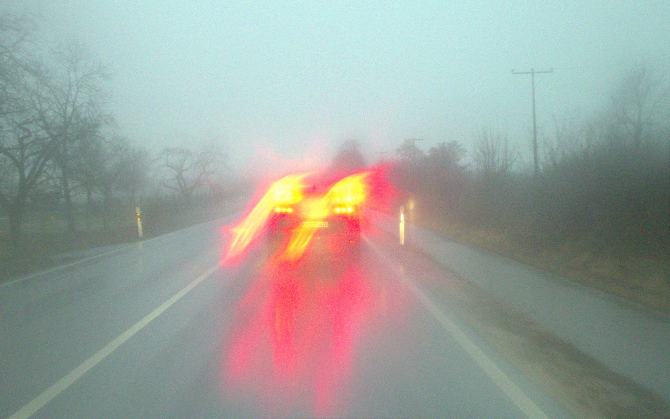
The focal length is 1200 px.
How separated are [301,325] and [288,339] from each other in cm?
33

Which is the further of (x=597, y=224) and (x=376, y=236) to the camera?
(x=597, y=224)

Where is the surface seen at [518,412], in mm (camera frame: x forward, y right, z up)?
(8526, 1327, -1465)

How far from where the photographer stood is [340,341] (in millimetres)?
21332

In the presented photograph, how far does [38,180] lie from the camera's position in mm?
58588

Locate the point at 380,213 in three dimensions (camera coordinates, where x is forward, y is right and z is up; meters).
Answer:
(21.44, 0.86, -0.15)

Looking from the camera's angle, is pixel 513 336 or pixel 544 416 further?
pixel 513 336

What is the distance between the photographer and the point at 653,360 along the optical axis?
465 inches

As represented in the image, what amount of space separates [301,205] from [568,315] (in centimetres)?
669

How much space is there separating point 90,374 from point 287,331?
11.5 meters

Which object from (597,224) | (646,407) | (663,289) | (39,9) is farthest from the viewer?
(597,224)

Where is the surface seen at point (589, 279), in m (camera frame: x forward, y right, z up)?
(22.54, 4.83, -1.40)

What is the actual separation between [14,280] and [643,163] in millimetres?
13253

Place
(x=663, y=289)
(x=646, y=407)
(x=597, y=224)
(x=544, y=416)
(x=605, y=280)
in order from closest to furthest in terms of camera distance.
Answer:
(x=544, y=416) < (x=646, y=407) < (x=663, y=289) < (x=605, y=280) < (x=597, y=224)

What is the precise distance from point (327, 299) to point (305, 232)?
1.29 meters

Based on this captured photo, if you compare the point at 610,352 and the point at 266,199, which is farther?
the point at 266,199

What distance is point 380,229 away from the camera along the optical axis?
2133 cm

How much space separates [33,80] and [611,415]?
24.0 metres

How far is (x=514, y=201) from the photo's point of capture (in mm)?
42337

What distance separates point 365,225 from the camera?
21.4 m

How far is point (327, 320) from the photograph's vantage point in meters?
21.4

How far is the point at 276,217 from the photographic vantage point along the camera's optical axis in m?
21.4

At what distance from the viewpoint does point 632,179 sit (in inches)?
1017
